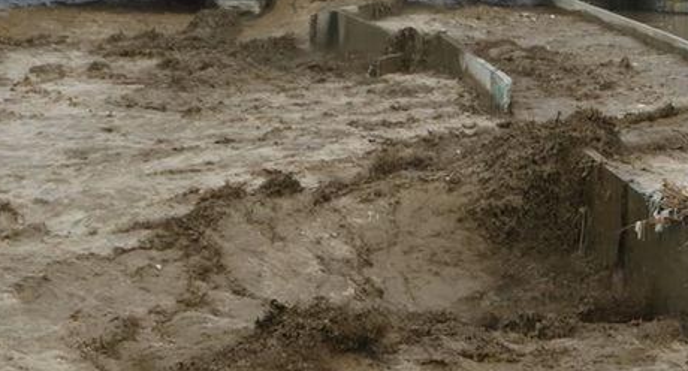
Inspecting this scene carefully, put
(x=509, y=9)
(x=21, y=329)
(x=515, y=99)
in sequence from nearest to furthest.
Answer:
(x=21, y=329), (x=515, y=99), (x=509, y=9)

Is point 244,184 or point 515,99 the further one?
point 515,99

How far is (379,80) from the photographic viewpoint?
2188 inches

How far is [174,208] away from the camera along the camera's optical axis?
38.8m

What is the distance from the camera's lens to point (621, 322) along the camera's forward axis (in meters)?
32.0

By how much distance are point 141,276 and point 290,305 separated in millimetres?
3023

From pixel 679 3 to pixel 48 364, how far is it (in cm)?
5373

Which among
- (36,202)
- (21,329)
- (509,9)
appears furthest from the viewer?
(509,9)

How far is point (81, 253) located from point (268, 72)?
25.4 metres

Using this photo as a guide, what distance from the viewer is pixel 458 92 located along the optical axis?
51208 millimetres

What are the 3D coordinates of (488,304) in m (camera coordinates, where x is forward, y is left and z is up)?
(33.47, -2.40, -1.98)

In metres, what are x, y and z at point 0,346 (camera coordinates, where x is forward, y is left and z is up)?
(29.43, 4.96, -2.33)

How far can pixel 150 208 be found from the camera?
38886mm

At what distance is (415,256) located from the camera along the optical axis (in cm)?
3545

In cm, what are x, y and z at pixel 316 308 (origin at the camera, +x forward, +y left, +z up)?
(3081, 42, -189)

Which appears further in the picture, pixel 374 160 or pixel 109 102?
pixel 109 102

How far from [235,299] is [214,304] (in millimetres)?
446

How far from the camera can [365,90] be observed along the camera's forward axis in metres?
54.2

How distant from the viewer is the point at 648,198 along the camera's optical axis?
3215 centimetres

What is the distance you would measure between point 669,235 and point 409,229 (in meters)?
6.73

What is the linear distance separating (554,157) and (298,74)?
77.0 ft

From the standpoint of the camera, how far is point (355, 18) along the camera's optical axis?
63.9m
